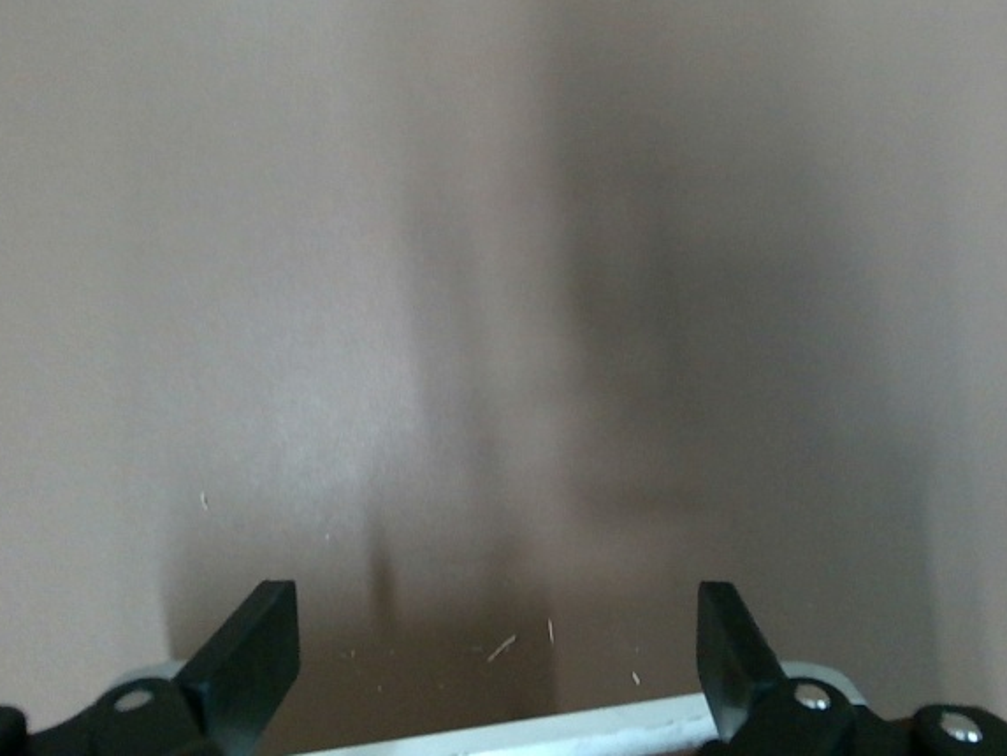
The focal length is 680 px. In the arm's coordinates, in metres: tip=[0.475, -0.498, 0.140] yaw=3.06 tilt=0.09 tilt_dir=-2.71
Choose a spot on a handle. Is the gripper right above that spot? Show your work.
Handle: at (554, 732)
Spot straight below the gripper: (494, 464)
Offset right in the picture: about 0.014 m
Offset up in the picture: about -0.041 m
Picture right, in the arm's axes = (cos(yaw), sin(yaw)) = (cos(3.06), sin(3.06)) = (-0.997, 0.082)
Picture up, in the arm's axes = (-sin(yaw), cos(yaw)) = (-0.082, -0.997)
Move = offset right * picture right + offset up * picture up = 0.014 * (-0.997, 0.082) + (-0.041) * (-0.082, -0.997) = (-0.011, 0.042) m
Goal = tip + move = (0.475, -0.498) + (-0.011, 0.042) = (0.464, -0.456) m
Distance to move = sqrt((-0.011)^2 + 0.042^2) = 0.043 m
Lined up (within 0.02 m)? 0.043 >= 0.02, so no
